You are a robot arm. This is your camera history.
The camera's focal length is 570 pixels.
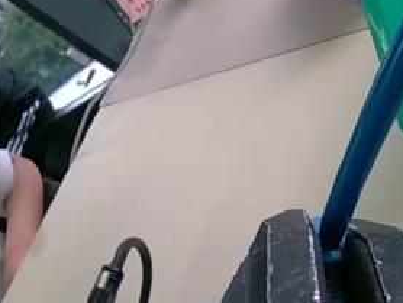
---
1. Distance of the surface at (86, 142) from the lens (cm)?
75.9
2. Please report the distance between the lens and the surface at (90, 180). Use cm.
68.0
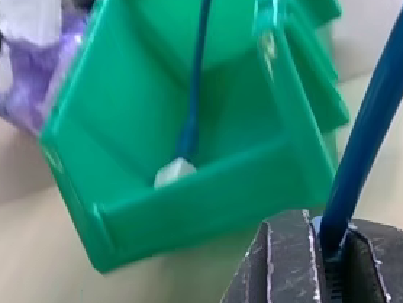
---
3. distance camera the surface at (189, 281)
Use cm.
25.7
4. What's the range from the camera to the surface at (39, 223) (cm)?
36.6
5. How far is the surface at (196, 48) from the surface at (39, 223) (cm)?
14.7
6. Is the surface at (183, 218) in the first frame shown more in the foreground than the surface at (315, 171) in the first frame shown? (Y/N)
N
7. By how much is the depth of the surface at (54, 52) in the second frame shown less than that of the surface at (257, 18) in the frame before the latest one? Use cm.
13.9
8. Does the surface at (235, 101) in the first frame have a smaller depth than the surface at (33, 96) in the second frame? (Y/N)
N
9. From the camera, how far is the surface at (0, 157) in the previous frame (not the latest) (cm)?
102.0
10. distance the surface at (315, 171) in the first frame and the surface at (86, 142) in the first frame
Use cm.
47.2
